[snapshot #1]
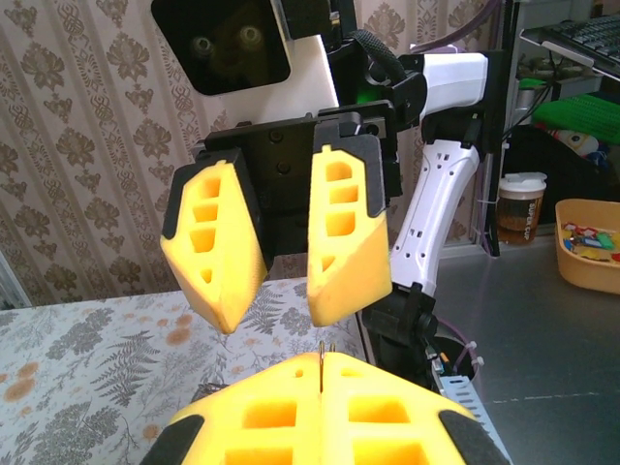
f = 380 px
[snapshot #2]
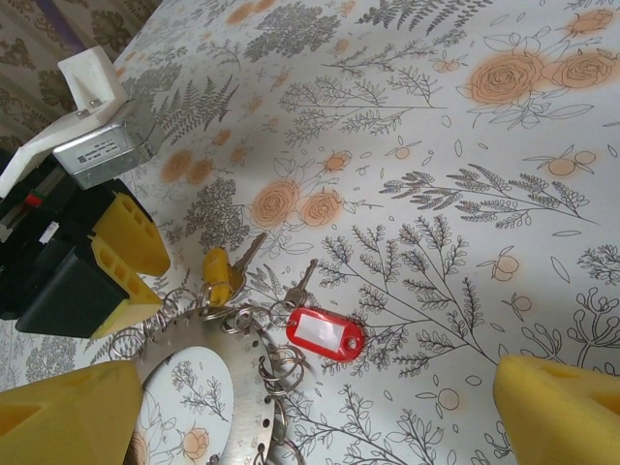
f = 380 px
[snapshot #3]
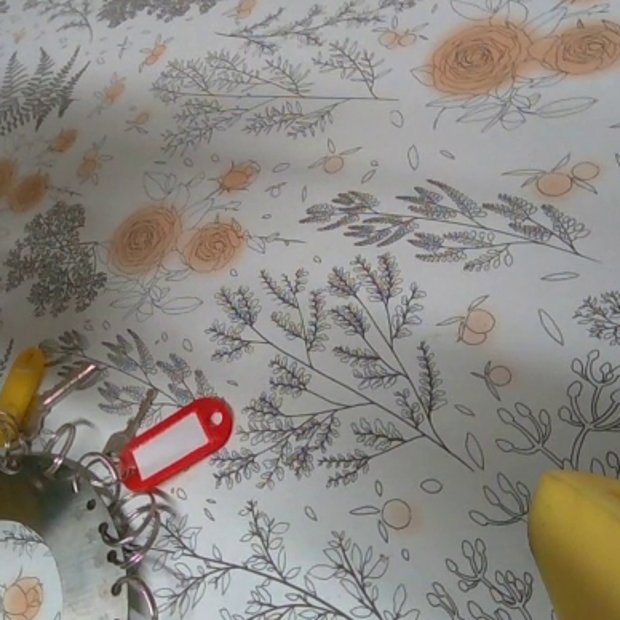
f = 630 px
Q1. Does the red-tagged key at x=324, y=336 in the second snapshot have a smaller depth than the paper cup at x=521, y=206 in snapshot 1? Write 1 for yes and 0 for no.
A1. 1

